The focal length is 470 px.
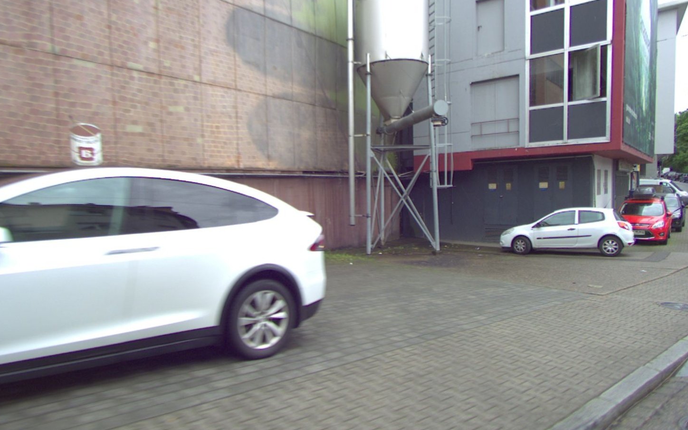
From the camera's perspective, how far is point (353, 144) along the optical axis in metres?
16.0

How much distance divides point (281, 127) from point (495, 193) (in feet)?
30.8

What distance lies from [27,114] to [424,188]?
15.8 meters

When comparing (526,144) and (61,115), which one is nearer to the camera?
(61,115)

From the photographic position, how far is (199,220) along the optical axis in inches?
157

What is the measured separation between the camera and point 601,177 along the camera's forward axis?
63.6 ft

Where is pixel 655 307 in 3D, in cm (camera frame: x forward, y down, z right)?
(731, 132, 458)

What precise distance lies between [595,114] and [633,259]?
17.5 feet

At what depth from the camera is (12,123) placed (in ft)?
28.9

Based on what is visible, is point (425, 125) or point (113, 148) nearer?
point (113, 148)

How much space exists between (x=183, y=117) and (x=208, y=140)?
37.4 inches

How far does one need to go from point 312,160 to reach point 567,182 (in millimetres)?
9460

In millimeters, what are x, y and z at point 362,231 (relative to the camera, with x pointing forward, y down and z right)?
(18773, 630, 718)

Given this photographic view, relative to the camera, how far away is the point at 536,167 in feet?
61.1

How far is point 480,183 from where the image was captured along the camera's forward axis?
19.9m

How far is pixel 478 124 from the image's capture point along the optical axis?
62.3 feet

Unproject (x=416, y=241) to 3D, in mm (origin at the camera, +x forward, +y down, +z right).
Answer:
(19731, 1063, 2951)

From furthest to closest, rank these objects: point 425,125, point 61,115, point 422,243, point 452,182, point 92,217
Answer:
point 425,125 → point 422,243 → point 452,182 → point 61,115 → point 92,217

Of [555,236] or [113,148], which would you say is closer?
[113,148]

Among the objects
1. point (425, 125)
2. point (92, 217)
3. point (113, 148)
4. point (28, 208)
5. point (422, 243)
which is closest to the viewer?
point (28, 208)

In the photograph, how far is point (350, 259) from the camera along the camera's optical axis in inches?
546

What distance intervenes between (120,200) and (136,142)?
8.20 meters

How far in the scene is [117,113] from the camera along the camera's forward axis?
10621 millimetres
